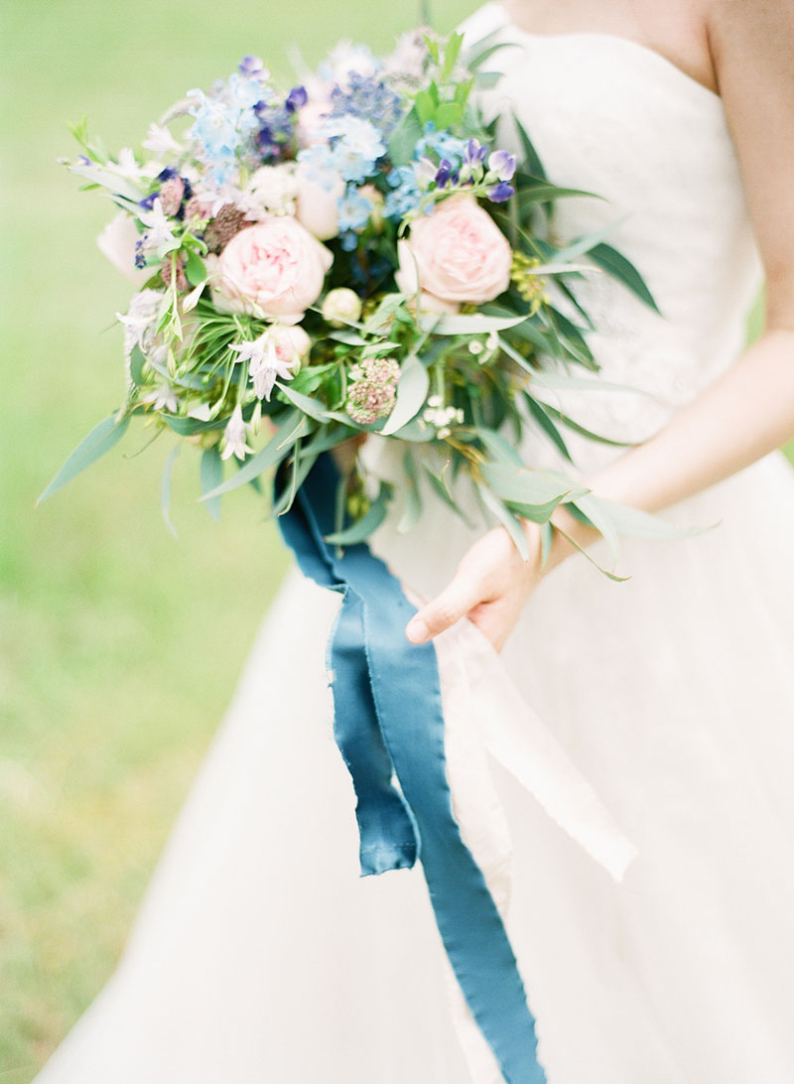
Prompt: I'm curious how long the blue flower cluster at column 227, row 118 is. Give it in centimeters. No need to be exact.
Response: 8 centimetres.

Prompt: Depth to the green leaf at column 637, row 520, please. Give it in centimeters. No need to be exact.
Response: 94 centimetres.

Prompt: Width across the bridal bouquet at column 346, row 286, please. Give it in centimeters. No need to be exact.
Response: 42 centimetres.

